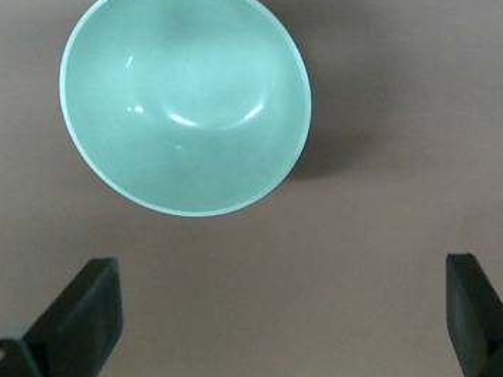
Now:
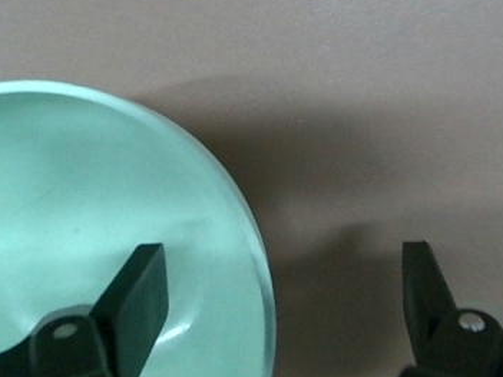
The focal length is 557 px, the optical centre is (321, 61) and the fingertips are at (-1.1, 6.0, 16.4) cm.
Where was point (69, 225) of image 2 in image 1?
[182, 57]
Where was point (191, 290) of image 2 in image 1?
[257, 95]
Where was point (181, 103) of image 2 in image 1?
out of view
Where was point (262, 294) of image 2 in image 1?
[304, 97]
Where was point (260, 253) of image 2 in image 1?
[303, 74]
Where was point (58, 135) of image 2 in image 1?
[178, 3]
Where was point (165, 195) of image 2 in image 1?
[243, 40]
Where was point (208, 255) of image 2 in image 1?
[269, 75]
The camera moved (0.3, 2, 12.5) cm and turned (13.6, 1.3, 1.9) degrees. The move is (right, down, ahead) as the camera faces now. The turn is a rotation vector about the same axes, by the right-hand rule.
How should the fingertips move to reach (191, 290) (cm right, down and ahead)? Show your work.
In image 1: (257, 95)
Lens distortion: small
Without the rotation = (257, 95) rotated by (-13.6, -1.3, -1.9) degrees = (244, 235)
Disparity in y = 235 − 290 = -55 px
Pixels from centre = 235 − 61 = 174 px
Depth = (focal length × move down − pixels from centre × move ahead) ÷ disparity = (557 × 2 − 174 × 12.5) ÷ (-55) = (1114 − 2175) ÷ (-55) = -1061 ÷ (-55) = 19.3 cm
Right of the camera = (x − centre x) × depth ÷ focal length = (191 − 321) × 19.3 ÷ 557 = -4.5 cm
Down from the camera = (y − centre y) × depth ÷ focal length = (290 − 61) × 19.3 ÷ 557 = 7.9 cm
Offset = (right, down, depth) − fingertips = (-4.5, 7.9, 19.3) − (-1.1, 6.0, 16.4) = (-3.4, 1.9, 2.9) cm
If I closed now, would that point be between the fingertips? no
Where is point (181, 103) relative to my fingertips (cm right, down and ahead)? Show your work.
In image 1: out of view, so can't triangulate
Depth by eye ≈ 20.1 cm
Right of the camera = (x − centre x) × depth ÷ focal length = (181 − 321) × 20.1 ÷ 557 = -5.1 cm
Down from the camera = (y − centre y) × depth ÷ focal length = (103 − 61) × 20.1 ÷ 557 = 1.5 cm
Offset = (right, down, depth) − fingertips = (-5.1, 1.5, 20.1) − (-1.1, 6.0, 16.4) = (-4.0, -4.5, 3.7) cm
If I closed now, would that point be between the fingertips? no
